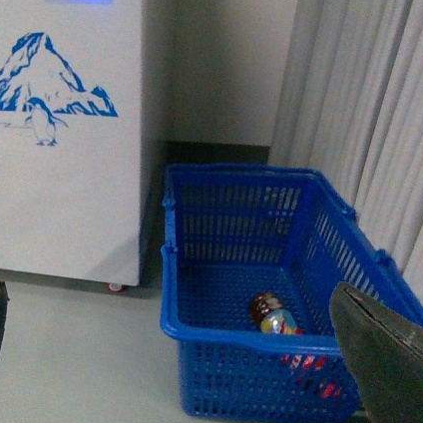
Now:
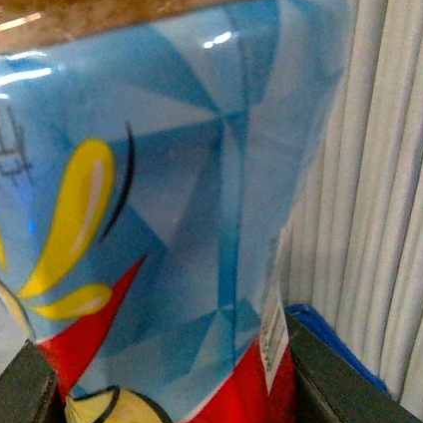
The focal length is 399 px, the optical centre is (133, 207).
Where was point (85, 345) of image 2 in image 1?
out of view
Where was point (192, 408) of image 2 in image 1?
out of view
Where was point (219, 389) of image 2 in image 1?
out of view
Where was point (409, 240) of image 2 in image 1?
out of view
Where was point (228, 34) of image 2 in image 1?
out of view
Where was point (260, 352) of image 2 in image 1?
out of view
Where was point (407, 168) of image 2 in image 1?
out of view
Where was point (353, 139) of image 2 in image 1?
out of view
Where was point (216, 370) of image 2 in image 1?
out of view
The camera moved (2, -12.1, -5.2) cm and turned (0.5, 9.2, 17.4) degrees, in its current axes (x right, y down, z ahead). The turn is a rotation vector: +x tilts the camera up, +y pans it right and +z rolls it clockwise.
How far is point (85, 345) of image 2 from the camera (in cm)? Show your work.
In image 1: out of view, so can't triangulate
Estimated depth ≈ 6.4 cm
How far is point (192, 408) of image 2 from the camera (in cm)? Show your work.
In image 1: out of view, so can't triangulate
Estimated depth ≈ 6.7 cm
